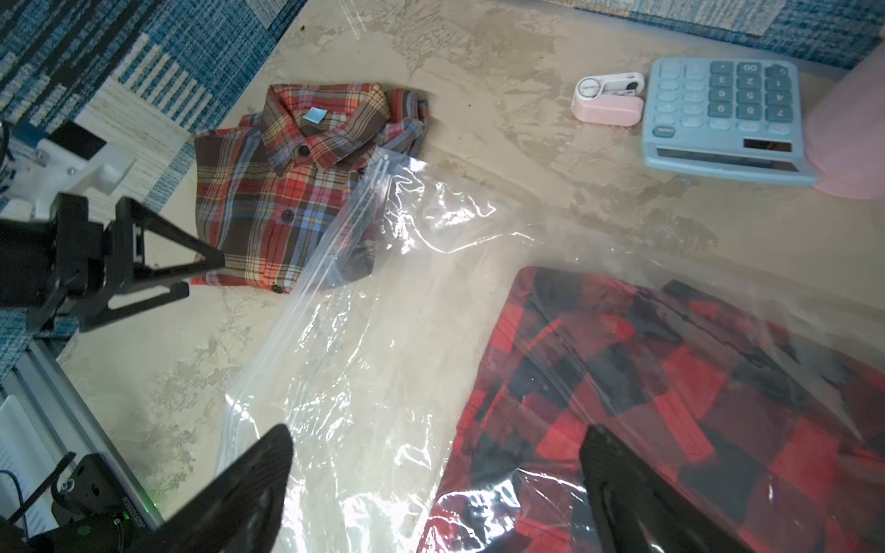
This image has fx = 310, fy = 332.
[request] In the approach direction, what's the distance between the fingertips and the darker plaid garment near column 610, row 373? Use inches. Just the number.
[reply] 5
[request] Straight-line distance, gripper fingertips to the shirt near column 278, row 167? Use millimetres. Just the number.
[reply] 372
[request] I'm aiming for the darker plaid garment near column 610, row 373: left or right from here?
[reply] right
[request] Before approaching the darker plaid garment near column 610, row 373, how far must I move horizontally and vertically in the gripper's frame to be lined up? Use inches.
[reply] right: 5, then down: 4
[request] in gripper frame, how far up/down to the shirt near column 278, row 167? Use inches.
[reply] up: 1
